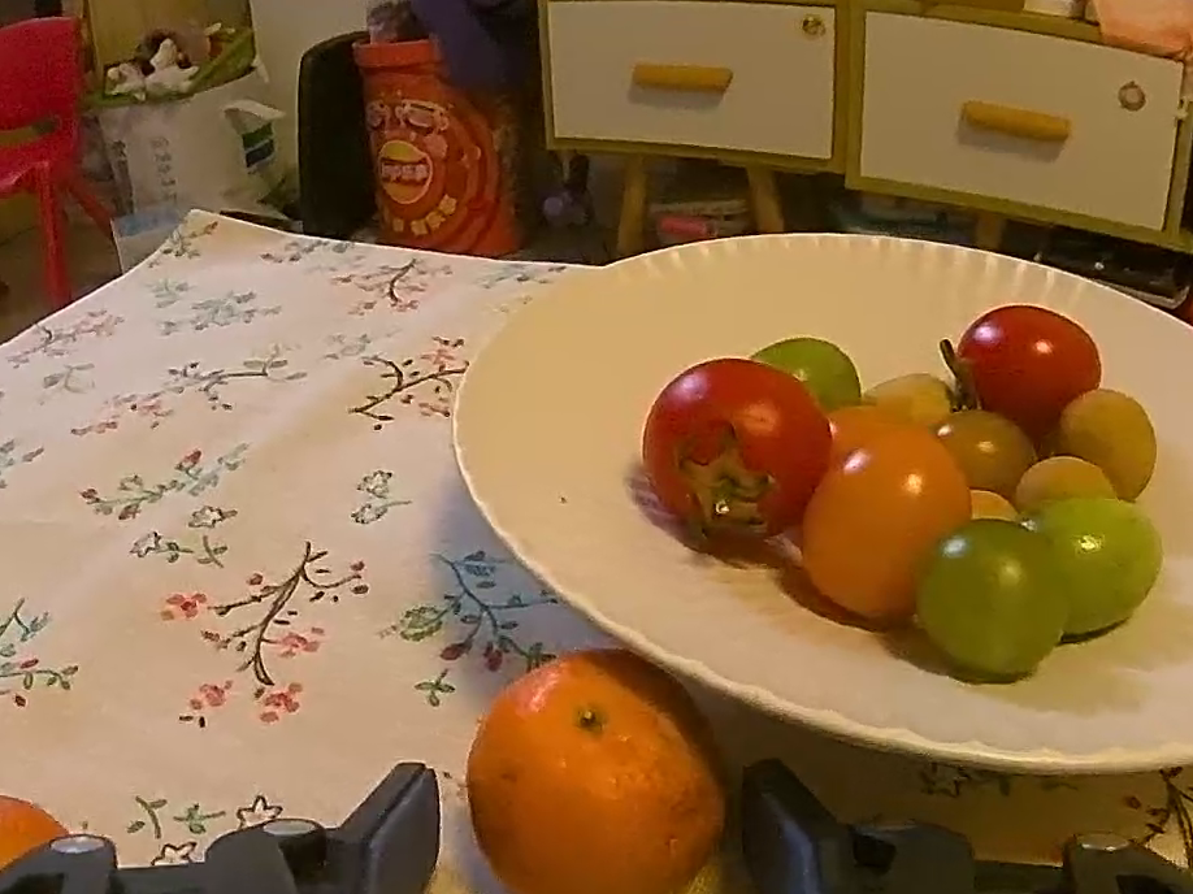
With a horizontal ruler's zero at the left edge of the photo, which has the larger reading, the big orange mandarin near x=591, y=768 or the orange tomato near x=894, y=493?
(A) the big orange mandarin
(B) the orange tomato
B

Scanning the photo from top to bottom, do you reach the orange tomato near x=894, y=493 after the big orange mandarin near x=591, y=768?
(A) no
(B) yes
A

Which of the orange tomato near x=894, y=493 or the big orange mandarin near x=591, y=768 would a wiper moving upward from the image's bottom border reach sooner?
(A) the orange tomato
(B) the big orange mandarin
B

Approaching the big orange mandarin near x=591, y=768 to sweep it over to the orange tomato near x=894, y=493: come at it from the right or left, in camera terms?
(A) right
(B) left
B

